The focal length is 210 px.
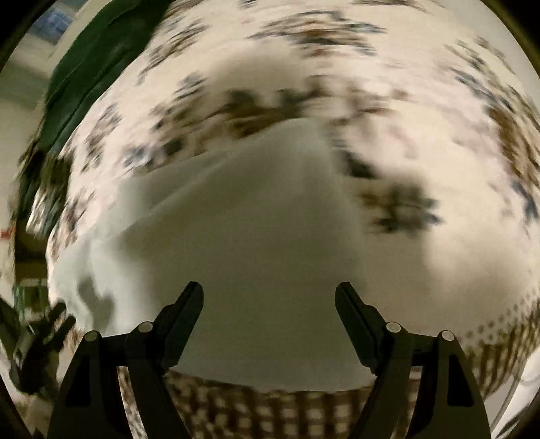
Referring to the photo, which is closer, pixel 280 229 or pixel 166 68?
pixel 280 229

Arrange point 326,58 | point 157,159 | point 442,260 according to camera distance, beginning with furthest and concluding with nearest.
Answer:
point 157,159
point 326,58
point 442,260

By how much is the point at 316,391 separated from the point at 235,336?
10.7 cm

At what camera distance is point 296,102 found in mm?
208

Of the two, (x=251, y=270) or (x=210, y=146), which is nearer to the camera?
(x=251, y=270)

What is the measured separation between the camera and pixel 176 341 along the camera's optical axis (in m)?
0.07

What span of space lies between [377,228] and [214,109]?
0.846 ft

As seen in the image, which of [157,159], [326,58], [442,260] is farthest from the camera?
[157,159]

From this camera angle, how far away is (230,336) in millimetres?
187

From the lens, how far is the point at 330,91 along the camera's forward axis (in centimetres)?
18.9

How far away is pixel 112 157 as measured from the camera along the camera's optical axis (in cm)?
33.0

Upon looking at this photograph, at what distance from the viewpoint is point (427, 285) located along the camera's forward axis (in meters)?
0.14

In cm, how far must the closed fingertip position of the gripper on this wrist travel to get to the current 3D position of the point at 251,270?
6.2

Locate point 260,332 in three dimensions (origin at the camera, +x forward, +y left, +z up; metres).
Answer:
(0.180, 0.009, -0.099)

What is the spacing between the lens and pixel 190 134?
259 mm

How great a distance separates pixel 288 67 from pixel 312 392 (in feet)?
1.29

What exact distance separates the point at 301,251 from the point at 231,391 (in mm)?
187

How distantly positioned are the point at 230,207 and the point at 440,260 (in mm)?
213

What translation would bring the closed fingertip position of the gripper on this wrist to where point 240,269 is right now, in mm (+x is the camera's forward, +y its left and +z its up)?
(62, 29, -2)

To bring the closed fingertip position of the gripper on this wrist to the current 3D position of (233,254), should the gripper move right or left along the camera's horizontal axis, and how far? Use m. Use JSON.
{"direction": "left", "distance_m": 0.036}

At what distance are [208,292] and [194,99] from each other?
0.29 m

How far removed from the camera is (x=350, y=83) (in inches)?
7.07

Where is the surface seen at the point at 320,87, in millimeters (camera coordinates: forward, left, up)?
(195, -60, 166)

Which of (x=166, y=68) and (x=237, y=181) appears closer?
(x=237, y=181)

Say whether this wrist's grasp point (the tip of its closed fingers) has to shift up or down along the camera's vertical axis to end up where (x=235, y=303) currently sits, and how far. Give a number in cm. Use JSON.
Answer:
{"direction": "down", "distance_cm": 3.6}

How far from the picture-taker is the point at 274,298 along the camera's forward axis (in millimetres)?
181

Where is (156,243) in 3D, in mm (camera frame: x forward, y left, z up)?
(217, 134, -18)
